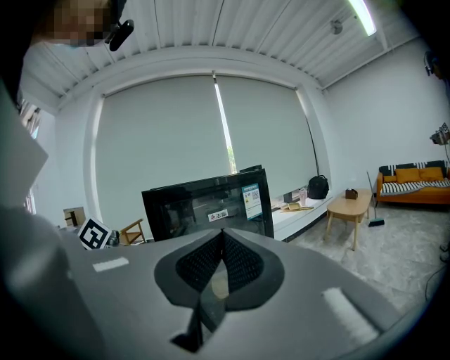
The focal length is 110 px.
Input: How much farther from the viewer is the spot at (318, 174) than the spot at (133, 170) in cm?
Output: ~64.2 cm
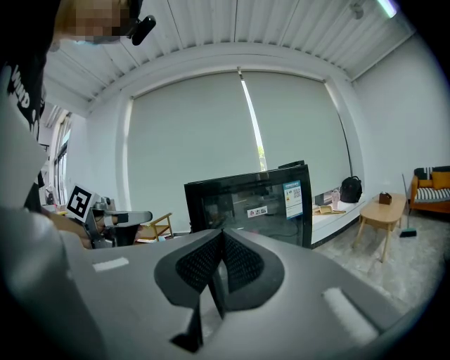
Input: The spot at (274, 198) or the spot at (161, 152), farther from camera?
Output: the spot at (161, 152)
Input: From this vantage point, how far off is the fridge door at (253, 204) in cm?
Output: ~28.0 cm
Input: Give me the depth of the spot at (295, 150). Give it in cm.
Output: ~115.6 cm
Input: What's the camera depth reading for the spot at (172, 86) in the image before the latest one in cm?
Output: ~109.5 cm
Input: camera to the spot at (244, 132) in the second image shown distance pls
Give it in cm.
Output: ~117.3 cm
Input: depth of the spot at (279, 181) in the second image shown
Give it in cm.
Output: ~28.6 cm
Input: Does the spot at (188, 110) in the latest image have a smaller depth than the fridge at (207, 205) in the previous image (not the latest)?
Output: no
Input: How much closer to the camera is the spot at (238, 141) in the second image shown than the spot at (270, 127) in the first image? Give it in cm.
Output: 21.5 cm
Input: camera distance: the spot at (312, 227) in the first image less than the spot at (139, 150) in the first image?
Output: no
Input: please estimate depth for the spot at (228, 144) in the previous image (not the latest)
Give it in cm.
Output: ~125.1 cm
